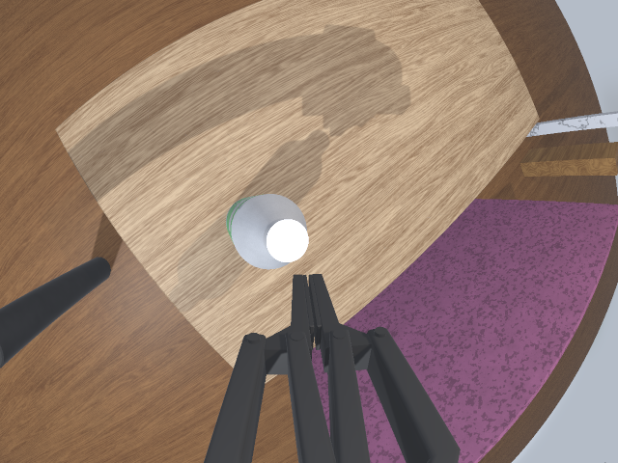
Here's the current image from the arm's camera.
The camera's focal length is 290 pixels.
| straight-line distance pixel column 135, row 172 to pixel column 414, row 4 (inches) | 24.0 |
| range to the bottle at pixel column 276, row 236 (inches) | 7.7 |
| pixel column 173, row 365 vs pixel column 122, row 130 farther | pixel column 173, row 365 |
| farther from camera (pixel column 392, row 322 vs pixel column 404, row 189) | pixel column 392, row 322 |
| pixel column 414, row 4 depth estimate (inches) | 17.6 |
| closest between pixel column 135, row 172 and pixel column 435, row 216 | pixel column 135, row 172 |
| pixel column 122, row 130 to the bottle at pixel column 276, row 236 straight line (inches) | 11.7 |
